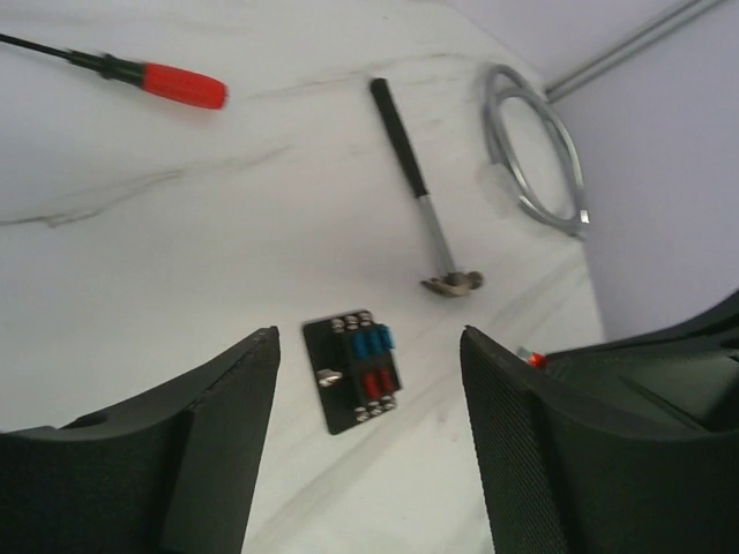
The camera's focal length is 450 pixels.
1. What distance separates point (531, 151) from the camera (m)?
0.707 m.
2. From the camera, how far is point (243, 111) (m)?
0.363 m.
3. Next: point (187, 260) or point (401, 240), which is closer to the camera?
Point (187, 260).
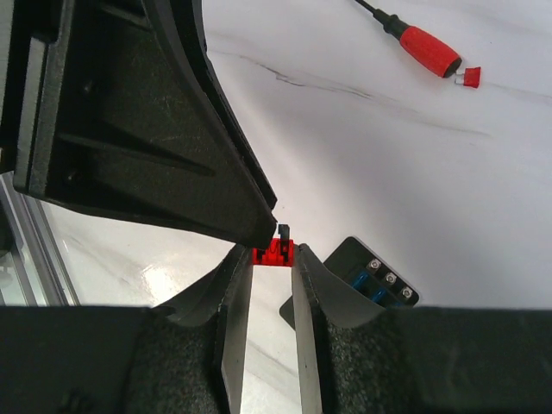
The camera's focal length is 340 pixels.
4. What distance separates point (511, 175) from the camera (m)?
0.267 m.
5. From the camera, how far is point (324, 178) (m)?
0.296 m.
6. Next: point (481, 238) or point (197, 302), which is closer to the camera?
Point (197, 302).
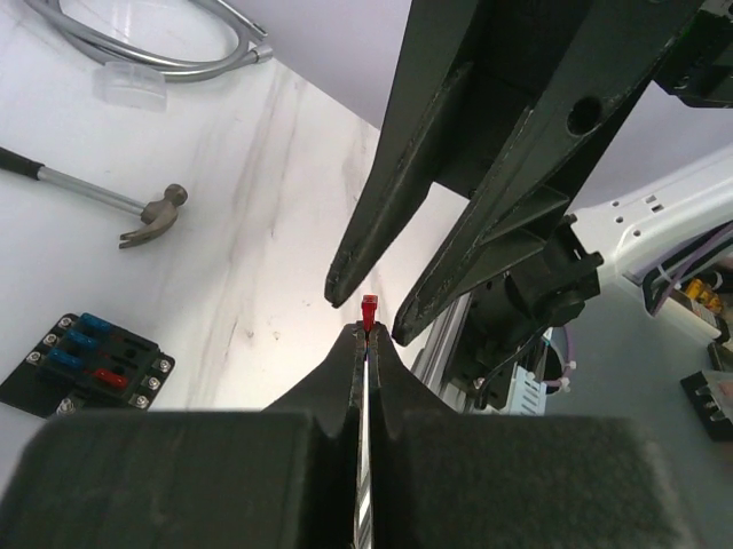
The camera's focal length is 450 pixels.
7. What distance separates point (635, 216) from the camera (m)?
0.385 m.
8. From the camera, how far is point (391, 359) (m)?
0.109 m.
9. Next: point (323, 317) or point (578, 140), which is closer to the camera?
Point (578, 140).
